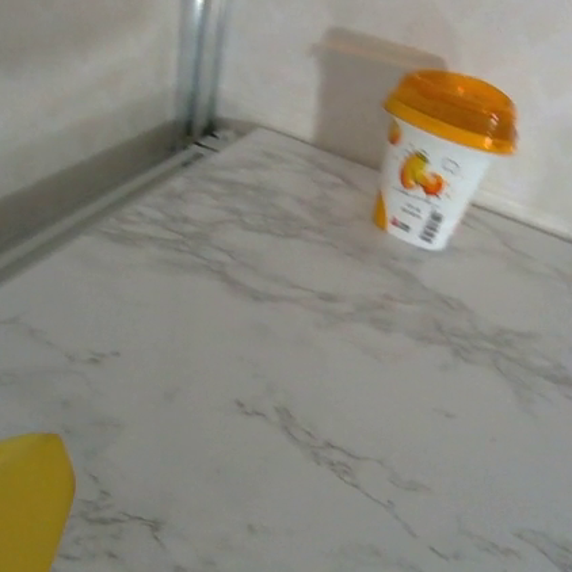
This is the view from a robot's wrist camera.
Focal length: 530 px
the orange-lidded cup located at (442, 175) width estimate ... 8 centimeters.
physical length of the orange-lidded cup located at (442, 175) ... 13 centimeters.
